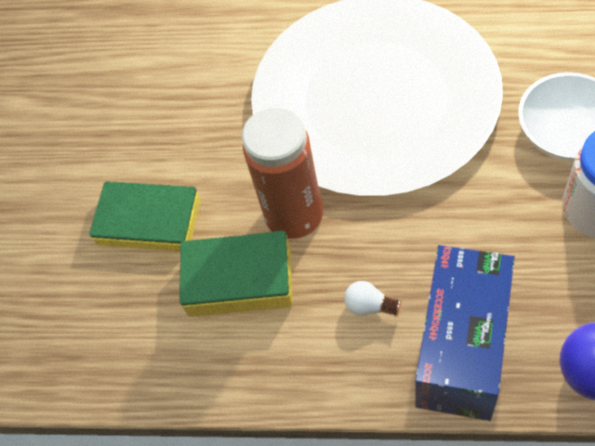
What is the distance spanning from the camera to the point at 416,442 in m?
1.560

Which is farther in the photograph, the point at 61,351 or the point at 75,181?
the point at 75,181

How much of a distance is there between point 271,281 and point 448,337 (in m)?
0.181

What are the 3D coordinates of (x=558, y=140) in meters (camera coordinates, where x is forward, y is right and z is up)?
(0.848, 0.270, 0.085)

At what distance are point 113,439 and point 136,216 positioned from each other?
926 millimetres

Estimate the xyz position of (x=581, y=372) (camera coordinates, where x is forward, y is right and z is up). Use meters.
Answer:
(0.679, 0.236, -0.124)

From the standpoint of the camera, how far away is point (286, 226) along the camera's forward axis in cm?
80.5

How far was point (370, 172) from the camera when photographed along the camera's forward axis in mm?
849

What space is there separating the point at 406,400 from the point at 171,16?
1.795ft

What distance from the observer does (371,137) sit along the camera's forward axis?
87.9cm

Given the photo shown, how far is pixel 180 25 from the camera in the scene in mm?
994

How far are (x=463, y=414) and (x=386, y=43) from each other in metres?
0.434

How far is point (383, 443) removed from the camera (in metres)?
1.567

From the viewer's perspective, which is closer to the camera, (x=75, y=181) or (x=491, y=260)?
(x=491, y=260)

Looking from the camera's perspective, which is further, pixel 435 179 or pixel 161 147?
pixel 161 147

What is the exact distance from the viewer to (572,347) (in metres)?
0.690

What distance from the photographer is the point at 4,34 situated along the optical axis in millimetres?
1020
